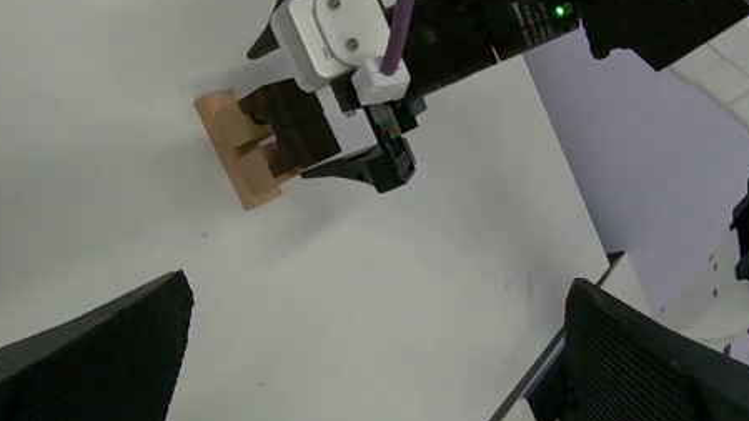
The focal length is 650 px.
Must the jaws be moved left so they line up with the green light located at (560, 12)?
no
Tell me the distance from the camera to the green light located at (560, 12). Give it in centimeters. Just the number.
34.7
